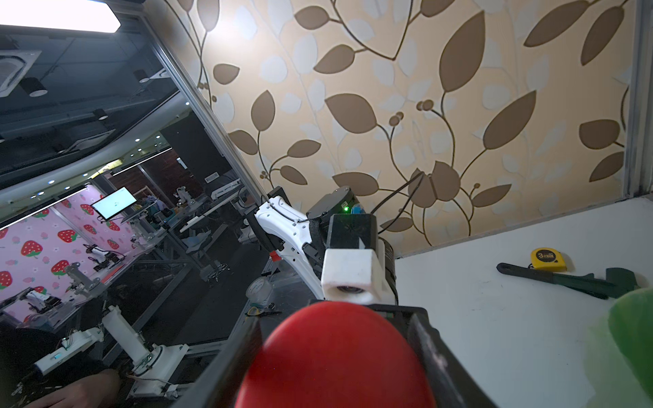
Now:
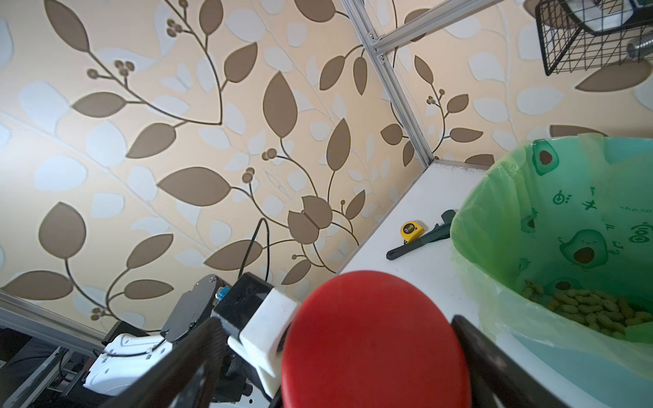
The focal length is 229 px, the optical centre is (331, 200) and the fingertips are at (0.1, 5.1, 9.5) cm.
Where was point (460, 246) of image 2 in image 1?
[616, 325]
